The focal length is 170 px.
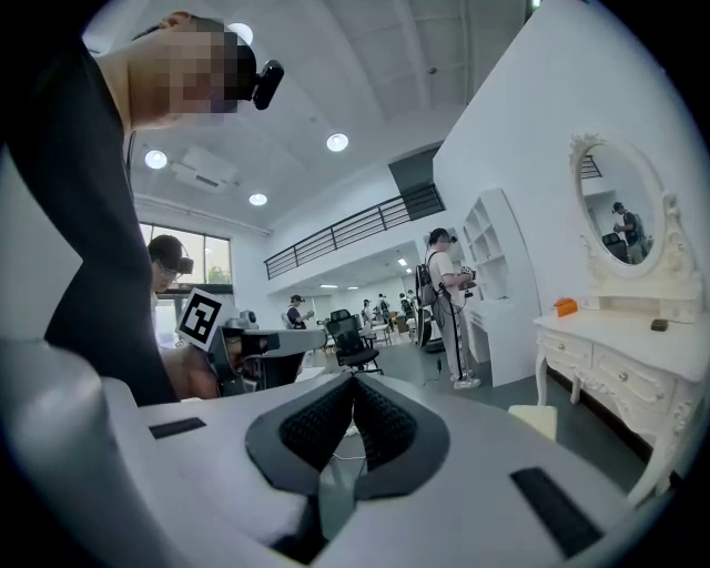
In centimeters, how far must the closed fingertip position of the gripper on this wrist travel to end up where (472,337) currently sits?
231.3

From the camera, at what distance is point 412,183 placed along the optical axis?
383.9 centimetres

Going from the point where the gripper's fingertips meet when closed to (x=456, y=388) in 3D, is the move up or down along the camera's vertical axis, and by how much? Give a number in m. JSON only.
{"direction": "down", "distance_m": 1.003}

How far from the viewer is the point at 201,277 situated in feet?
12.437

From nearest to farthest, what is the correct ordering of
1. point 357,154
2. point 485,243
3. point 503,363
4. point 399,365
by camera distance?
point 503,363
point 485,243
point 399,365
point 357,154

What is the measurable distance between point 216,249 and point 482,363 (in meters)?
6.814

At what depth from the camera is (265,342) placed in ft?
0.578

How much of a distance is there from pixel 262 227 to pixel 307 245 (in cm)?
217.7

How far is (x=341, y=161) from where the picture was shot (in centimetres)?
393.5

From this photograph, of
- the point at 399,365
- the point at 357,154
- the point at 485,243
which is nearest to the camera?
the point at 485,243

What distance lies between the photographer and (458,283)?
4.754 feet

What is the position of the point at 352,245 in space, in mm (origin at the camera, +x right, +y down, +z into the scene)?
(-70, -1073, 4266)

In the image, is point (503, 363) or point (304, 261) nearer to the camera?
point (503, 363)

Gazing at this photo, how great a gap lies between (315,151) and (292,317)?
13.337 ft

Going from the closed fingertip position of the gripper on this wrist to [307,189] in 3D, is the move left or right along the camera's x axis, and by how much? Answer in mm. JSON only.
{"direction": "left", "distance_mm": 1418}

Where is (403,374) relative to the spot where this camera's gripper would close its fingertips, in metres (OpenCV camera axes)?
(0.710, 1.220, 2.120)

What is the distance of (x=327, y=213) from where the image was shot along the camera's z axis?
4.650 metres

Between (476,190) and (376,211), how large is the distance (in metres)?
2.704

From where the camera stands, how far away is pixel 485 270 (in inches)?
70.49

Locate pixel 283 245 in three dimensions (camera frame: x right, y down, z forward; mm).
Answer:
(-2381, -1378, 5245)

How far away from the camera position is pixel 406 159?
12.764ft

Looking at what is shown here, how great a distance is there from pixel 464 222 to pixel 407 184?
2.618 metres

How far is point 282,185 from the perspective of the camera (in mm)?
4240

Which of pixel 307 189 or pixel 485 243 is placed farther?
pixel 307 189

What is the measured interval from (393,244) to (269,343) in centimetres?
395.4

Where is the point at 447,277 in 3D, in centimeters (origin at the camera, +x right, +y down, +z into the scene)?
(86.6, -8.5, 144.6)
